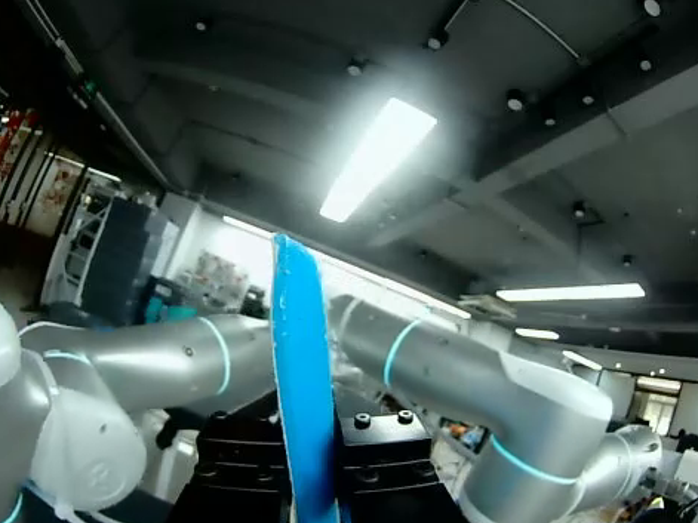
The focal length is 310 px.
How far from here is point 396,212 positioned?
368.0 cm

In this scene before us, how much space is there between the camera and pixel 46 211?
9.278ft

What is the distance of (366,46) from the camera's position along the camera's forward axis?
5.868 ft

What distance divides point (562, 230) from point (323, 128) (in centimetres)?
251.6

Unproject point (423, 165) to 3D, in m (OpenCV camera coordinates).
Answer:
(0.668, -0.849, 2.641)

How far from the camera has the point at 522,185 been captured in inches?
100.55

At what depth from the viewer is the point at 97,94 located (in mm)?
2270

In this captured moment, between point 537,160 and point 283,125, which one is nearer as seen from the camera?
point 537,160

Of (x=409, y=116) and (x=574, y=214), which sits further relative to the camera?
(x=574, y=214)

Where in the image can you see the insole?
(307, 461)

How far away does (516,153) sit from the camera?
189.8 cm

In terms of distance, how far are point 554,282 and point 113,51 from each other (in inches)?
215.29

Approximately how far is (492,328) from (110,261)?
5455 mm

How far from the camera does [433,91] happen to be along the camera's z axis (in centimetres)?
196.9

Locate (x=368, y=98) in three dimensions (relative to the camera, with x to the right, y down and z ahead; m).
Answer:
(0.182, -1.297, 2.263)

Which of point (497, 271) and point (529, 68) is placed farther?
point (497, 271)

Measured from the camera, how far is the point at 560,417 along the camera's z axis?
0.721 feet

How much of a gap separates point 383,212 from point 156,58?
3.10 meters
